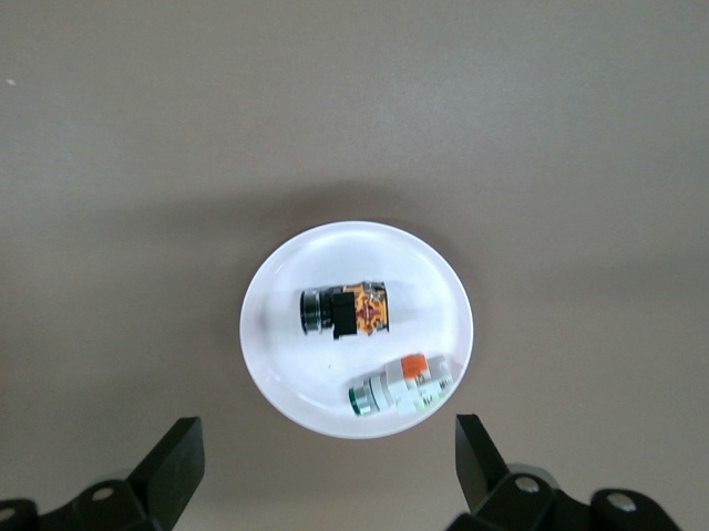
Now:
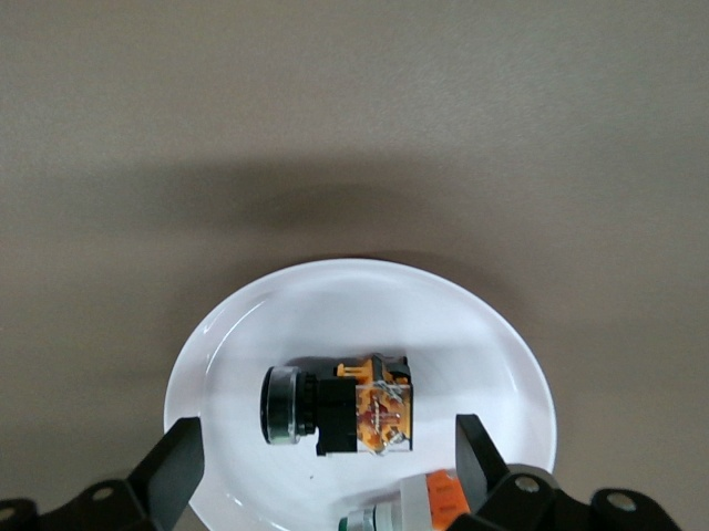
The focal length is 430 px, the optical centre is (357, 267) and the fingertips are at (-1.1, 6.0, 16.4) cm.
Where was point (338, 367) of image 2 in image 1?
[343, 287]
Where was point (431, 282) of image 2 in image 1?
[398, 235]
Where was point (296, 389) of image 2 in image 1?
[320, 301]
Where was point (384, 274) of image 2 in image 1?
[369, 231]
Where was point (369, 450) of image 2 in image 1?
[364, 333]
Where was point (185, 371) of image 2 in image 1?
[251, 300]
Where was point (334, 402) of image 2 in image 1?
[342, 304]
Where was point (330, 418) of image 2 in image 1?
[340, 314]
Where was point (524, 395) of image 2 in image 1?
[455, 302]
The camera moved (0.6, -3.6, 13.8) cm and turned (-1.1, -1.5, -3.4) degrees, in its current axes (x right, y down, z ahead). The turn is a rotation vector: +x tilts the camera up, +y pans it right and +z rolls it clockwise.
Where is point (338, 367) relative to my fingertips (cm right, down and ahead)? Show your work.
Same point in image 1: (343, 287)
Lens distortion: small
With the camera's turn undone = (343, 287) rotated by (1.1, 1.5, 3.4) degrees = (353, 278)
Parallax in y = 278 - 367 = -89 px
Pixels from centre = 278 - 267 = 11 px
Depth = (focal length * move down - pixels from centre * move ahead) / parallax = (430 * (-3.6) - 11 * 13.8) / (-89) = (-1548 - 151.8) / (-89) = -1699.8 / (-89) = 19.1 cm
Right of the camera = (x - centre x) * depth / focal length = (338 - 357) * 19.1 / 430 = -0.8 cm
Down from the camera = (y - centre y) * depth / focal length = (367 - 267) * 19.1 / 430 = 4.4 cm
Offset = (right, down, depth) - fingertips = (-0.8, 4.4, 19.1) - (-1.1, 6.0, 16.4) = (0.3, -1.6, 2.7) cm
Between the fingers? no
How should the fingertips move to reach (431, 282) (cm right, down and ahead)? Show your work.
Same point in image 1: (398, 235)
Lens distortion: small
With the camera's turn undone = (398, 235) rotated by (1.1, 1.5, 3.4) degrees = (412, 229)
Parallax in y = 229 - 282 = -53 px
Pixels from centre = 229 - 267 = -38 px
Depth = (focal length * move down - pixels from centre * move ahead) / parallax = (430 * (-3.6) - (-38) * 13.8) / (-53) = (-1548 - (-524.4)) / (-53) = -1023.6 / (-53) = 19.3 cm
Right of the camera = (x - centre x) * depth / focal length = (431 - 357) * 19.3 / 430 = 3.3 cm
Down from the camera = (y - centre y) * depth / focal length = (282 - 267) * 19.3 / 430 = 0.7 cm
Offset = (right, down, depth) - fingertips = (3.3, 0.7, 19.3) - (-1.1, 6.0, 16.4) = (4.4, -5.3, 2.9) cm
Between the fingers? no
